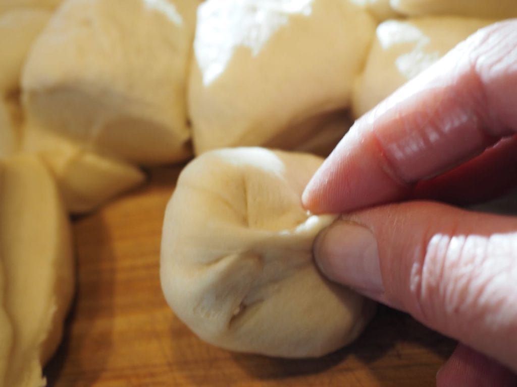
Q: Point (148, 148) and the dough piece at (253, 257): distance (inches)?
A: 2.8 in
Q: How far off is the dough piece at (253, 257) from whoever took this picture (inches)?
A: 6.0 in
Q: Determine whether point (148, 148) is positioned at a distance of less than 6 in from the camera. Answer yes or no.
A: no
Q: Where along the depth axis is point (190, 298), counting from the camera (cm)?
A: 15.3 cm
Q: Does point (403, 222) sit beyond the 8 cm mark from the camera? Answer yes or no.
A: yes
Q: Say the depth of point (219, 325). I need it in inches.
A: 6.1 in
